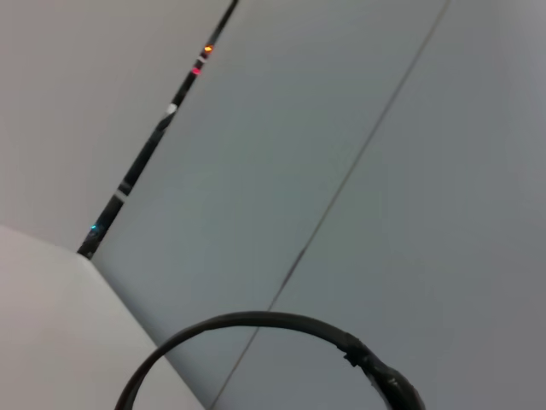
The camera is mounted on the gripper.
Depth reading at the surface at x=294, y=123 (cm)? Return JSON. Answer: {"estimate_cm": 64.8}
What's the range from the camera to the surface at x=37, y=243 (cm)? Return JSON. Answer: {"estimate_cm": 74.8}
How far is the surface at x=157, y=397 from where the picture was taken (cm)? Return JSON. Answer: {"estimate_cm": 51.8}
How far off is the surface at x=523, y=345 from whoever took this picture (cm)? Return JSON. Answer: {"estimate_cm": 39.5}
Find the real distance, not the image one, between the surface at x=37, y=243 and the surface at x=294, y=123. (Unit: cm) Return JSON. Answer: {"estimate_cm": 41.1}
